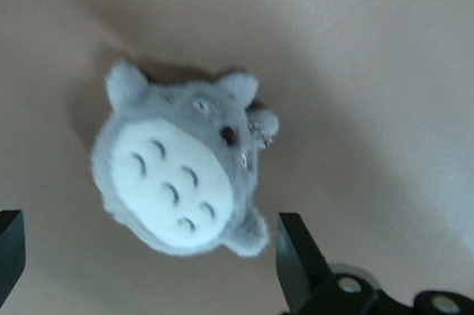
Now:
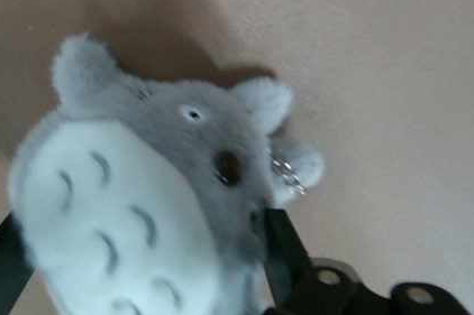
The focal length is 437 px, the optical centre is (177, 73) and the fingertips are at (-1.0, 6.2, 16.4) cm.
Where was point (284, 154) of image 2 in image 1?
[255, 119]
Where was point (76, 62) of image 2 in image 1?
[125, 83]
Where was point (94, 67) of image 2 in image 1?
[136, 84]
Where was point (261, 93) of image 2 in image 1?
[237, 83]
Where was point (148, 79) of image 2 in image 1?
[167, 84]
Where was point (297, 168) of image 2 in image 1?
[263, 127]
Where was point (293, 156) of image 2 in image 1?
[264, 120]
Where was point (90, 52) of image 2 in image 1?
[131, 74]
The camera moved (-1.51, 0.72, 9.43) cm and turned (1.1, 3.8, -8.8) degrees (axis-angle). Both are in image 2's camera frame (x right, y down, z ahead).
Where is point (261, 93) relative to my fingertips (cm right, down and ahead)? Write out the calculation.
Same point in image 1: (237, 83)
Lens distortion: small
With the camera's turn undone = (237, 83) rotated by (-1.1, -3.8, 8.8) degrees = (205, 98)
Parallax in x = 205 - 261 = -56 px
Pixels from centre = 205 - 177 = 28 px
Depth = (focal length × move right - pixels from centre × move ahead) / parallax = (437 × (-1.51) - 28 × 9.43) / (-56) = (-659.87 - 264.04) / (-56) = -923.91 / (-56) = 16.5 cm
Right of the camera = (x - centre x) × depth / focal length = (261 - 177) × 16.5 / 437 = 3.2 cm
Down from the camera = (y - centre y) × depth / focal length = (93 - 73) × 16.5 / 437 = 0.8 cm
From the fingertips = (right, down, depth) - fingertips = (3.2, 0.8, 16.5) - (-1.0, 6.2, 16.4) = (4.2, -5.4, 0.1) cm
If I closed now, would that point be between the fingertips? no
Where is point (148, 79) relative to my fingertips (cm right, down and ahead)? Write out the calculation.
Same point in image 1: (167, 84)
Lens distortion: small, but the shift is too small to rely on once the turn is undone
Depth by eye ≈ 16.3 cm
Right of the camera = (x - centre x) × depth / focal length = (148 - 177) × 16.3 / 437 = -1.1 cm
Down from the camera = (y - centre y) × depth / focal length = (79 - 73) × 16.3 / 437 = 0.2 cm
From the fingertips = (right, down, depth) - fingertips = (-1.1, 0.2, 16.3) - (-1.0, 6.2, 16.4) = (-0.1, -6.0, -0.1) cm
If I closed now, would that point be between the fingertips? no
